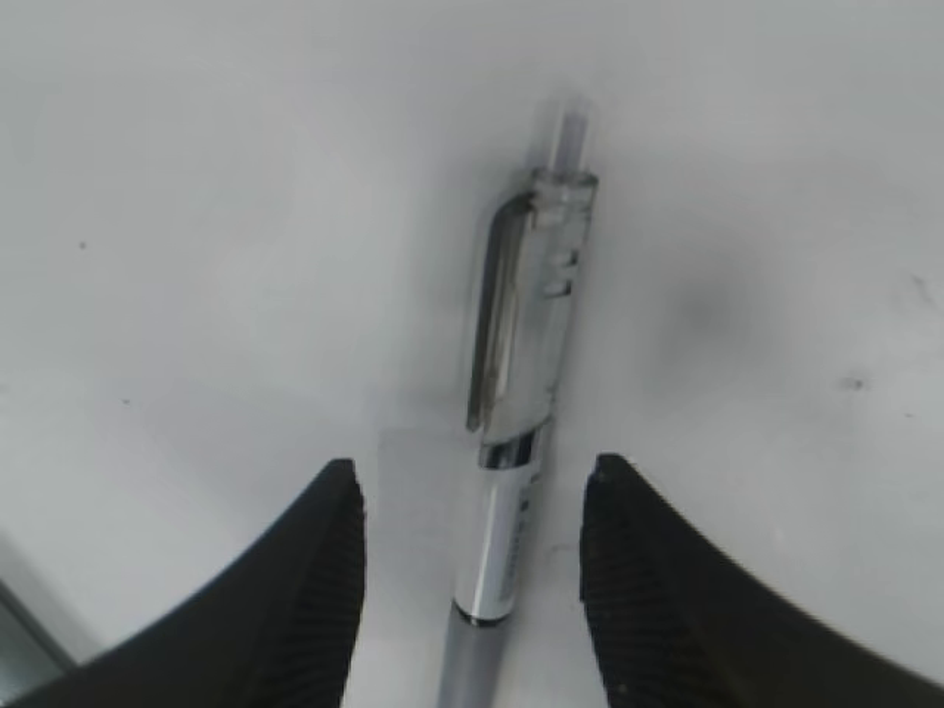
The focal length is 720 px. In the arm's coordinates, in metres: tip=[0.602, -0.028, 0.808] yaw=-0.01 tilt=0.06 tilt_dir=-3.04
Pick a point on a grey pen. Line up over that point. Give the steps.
Grey pen: at (519, 443)
Going straight down, the gripper lands at: (469, 446)
Error right in the picture ≈ 0.008 m
Error up in the picture ≈ 0.002 m
Picture right, in the arm's axes = (cos(yaw), sin(yaw)) = (cos(-0.01), sin(-0.01)) = (1.000, -0.010)
Picture up, in the arm's axes = (-sin(yaw), cos(yaw)) = (0.010, 1.000)
Move = error right · picture right + error up · picture up = 0.008 · (1.000, -0.010) + 0.002 · (0.010, 1.000) = (0.008, 0.002) m
New position = tip + move = (0.602, -0.028) + (0.008, 0.002) = (0.610, -0.026) m
Distance to move = √(0.008² + 0.002²) = 0.008 m
Lined up already (within 0.02 m)? 0.008 < 0.02, so yes
